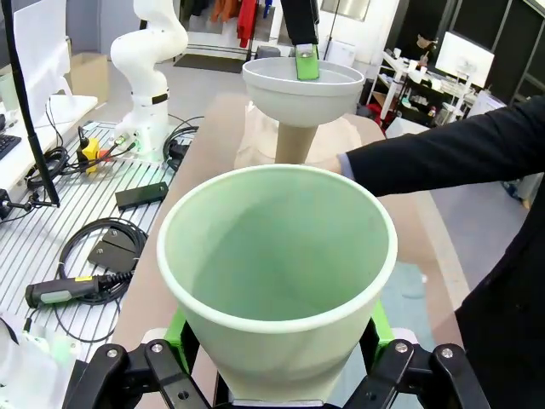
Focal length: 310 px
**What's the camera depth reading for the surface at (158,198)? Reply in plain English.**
Measured from the camera, the surface at (158,198) is 792 millimeters away.

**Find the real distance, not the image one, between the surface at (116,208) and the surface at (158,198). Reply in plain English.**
The actual distance between the surface at (116,208) and the surface at (158,198) is close to 121 millimeters.

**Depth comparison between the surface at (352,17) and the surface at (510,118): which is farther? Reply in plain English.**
Depth comparison of the surface at (352,17) and the surface at (510,118): the farther is the surface at (352,17).

